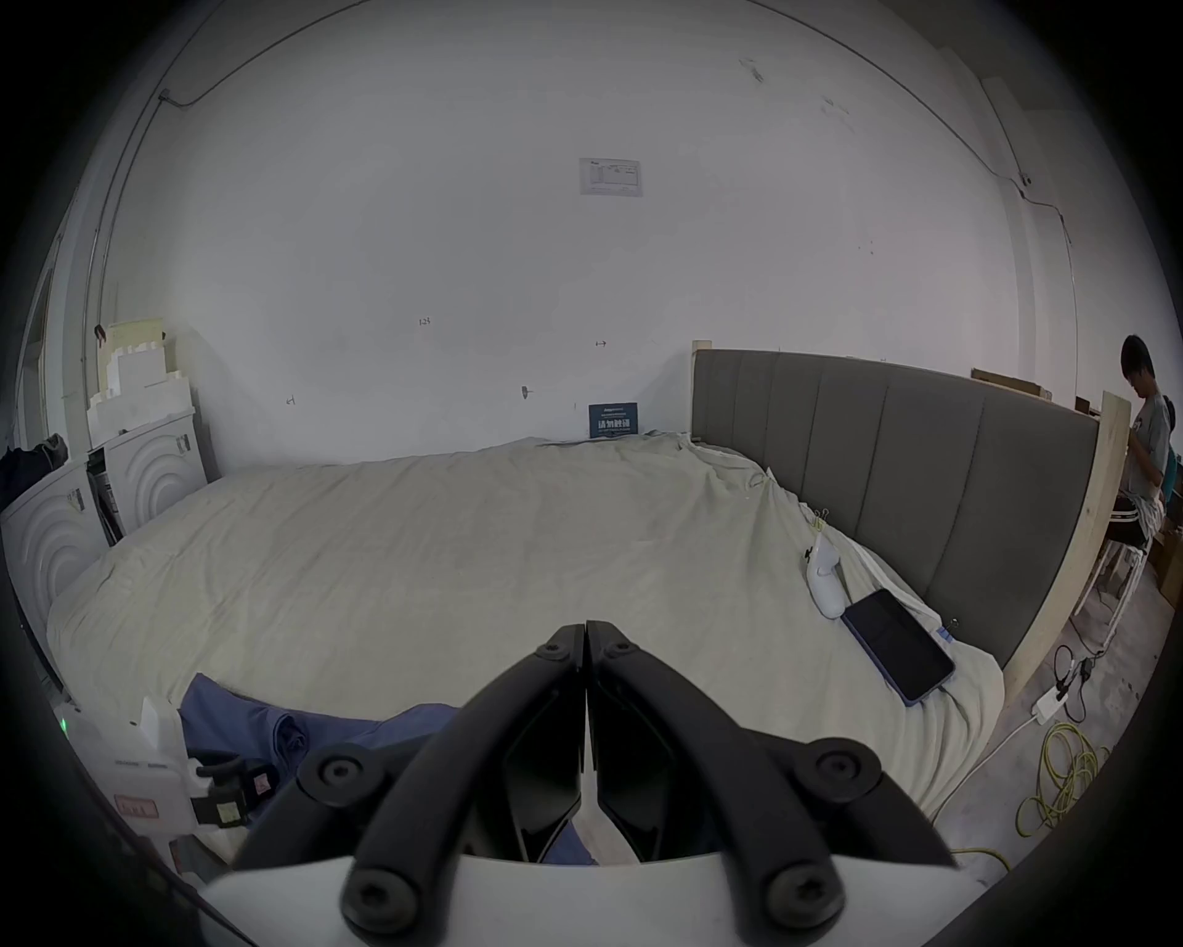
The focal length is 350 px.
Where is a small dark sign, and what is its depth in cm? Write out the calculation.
Pixel: (605, 419)
Edges: (589, 421), (637, 419)
Size in the image = √((637 − 589)² + (421 − 419)²) = 48 px
Real size ≈ 17.6 cm
Depth = focal length × real size / size in the image = 350 × 17.6 / 48 = 128.3 cm
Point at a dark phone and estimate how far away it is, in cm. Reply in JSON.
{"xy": [869, 626], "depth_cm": 30.9}
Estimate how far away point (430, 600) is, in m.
0.43
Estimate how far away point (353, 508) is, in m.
0.69
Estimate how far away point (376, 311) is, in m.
1.00
